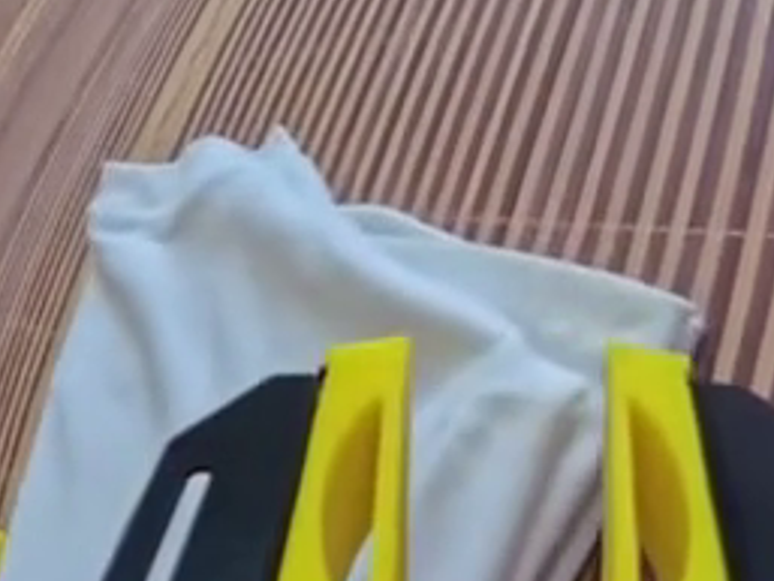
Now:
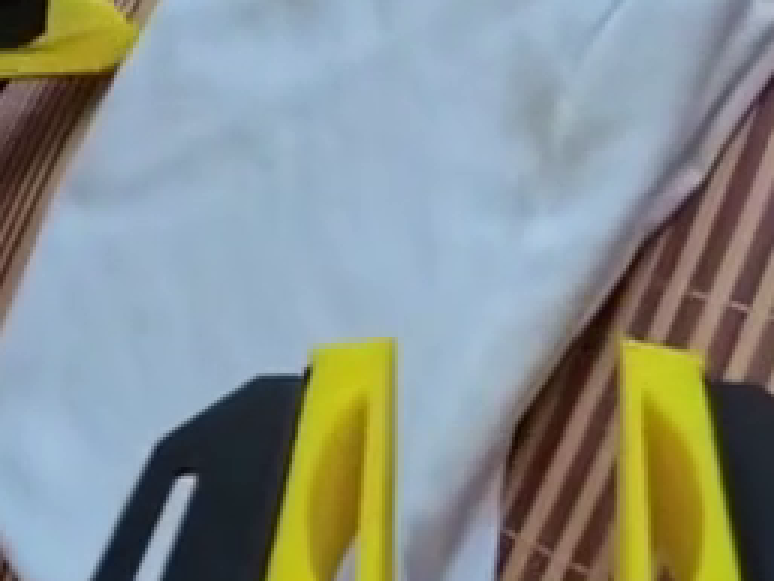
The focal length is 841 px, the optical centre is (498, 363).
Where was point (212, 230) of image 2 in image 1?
out of view
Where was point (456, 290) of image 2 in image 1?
out of view
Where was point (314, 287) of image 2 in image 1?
out of view
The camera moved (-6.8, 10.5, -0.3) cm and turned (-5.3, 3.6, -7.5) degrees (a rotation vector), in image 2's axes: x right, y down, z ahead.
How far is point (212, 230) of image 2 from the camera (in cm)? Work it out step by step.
In image 1: out of view, so can't triangulate
Depth ≈ 28.1 cm
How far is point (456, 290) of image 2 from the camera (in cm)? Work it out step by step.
In image 1: out of view, so can't triangulate
Depth ≈ 21.6 cm
